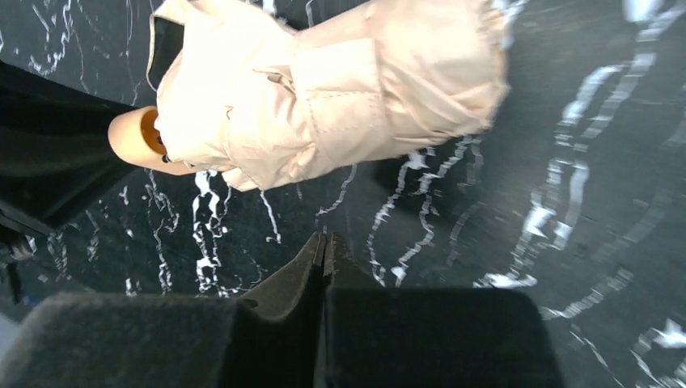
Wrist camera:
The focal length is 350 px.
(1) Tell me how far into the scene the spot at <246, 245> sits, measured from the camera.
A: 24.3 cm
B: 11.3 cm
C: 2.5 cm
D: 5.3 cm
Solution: A
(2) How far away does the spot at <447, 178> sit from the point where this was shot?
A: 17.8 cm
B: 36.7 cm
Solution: A
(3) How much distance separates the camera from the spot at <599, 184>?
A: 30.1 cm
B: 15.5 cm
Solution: B
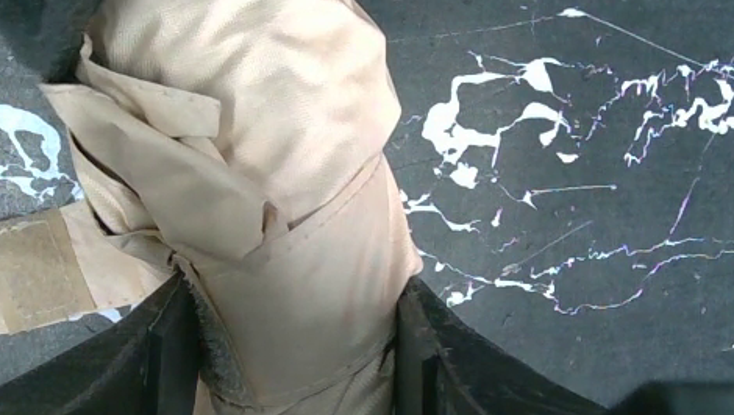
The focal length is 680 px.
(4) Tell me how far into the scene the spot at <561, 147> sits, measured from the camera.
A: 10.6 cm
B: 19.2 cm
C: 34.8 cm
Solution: B
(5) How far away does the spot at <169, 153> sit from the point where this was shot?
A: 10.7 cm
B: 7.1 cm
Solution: A
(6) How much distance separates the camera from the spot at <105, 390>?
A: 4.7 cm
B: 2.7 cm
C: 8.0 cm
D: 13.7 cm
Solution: C
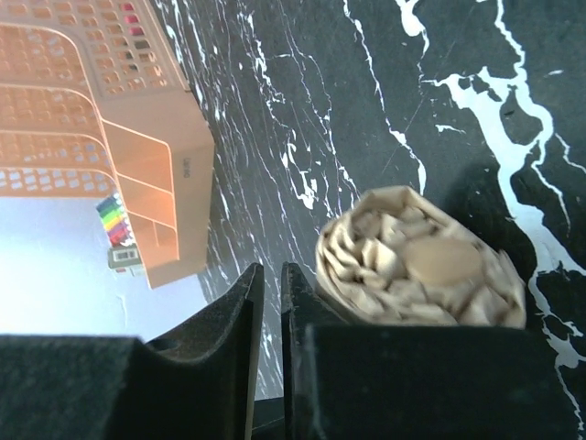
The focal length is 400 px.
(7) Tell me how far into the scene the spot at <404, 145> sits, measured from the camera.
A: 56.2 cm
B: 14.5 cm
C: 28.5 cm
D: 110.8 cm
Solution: B
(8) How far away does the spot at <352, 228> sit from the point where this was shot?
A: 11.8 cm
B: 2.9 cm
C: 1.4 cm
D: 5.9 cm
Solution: A
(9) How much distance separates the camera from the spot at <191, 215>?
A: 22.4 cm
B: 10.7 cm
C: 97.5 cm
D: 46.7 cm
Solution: D
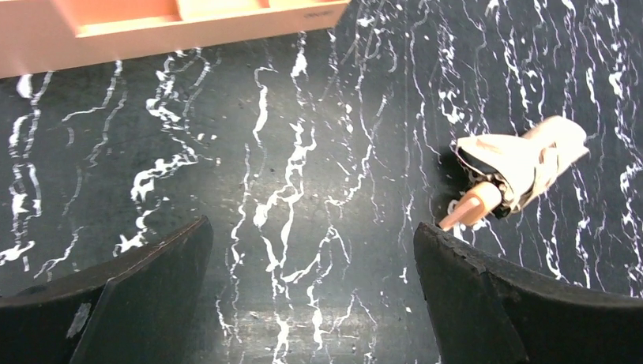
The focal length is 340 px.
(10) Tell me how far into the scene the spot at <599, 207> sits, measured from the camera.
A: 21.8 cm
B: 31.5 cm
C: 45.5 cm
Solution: C
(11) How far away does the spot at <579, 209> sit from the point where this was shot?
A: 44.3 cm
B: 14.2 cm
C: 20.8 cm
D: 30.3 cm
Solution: A
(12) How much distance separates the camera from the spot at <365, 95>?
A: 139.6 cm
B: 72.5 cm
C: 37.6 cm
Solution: C
